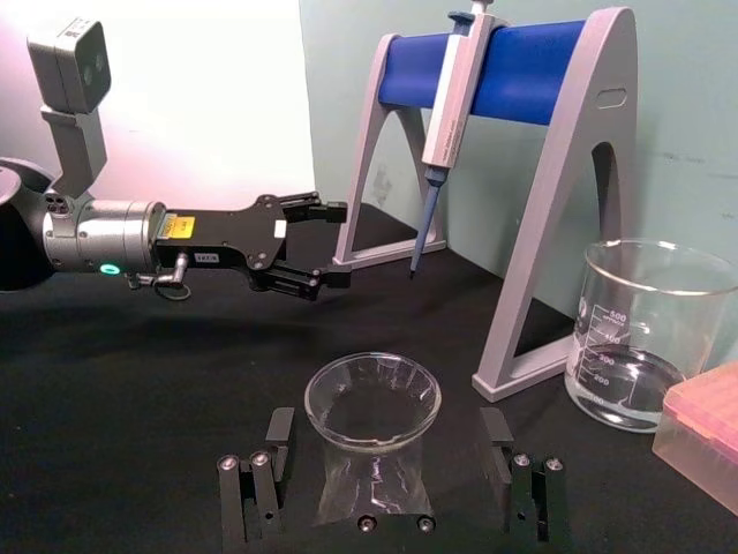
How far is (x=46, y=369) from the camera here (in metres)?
0.411

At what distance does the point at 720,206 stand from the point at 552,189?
13.2cm

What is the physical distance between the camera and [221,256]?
0.349 metres

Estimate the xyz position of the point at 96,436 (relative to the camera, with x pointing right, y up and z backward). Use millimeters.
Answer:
(-201, -119, -335)

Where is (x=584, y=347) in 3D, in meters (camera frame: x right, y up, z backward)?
(0.160, -0.052, -0.332)

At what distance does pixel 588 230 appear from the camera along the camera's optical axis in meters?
0.434

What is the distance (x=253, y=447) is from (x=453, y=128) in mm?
294

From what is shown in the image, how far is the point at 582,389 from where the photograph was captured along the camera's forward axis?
1.117 ft

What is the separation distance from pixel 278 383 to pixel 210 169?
762 mm

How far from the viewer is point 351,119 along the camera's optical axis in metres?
0.849

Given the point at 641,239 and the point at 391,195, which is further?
the point at 391,195

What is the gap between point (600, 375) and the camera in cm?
32.4

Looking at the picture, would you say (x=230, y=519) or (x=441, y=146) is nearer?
(x=230, y=519)

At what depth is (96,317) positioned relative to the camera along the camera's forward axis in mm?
496

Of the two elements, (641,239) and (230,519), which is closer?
(230,519)

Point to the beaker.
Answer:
[644,345]

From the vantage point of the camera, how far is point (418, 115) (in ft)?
1.809

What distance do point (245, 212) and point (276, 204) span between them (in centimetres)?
2.7
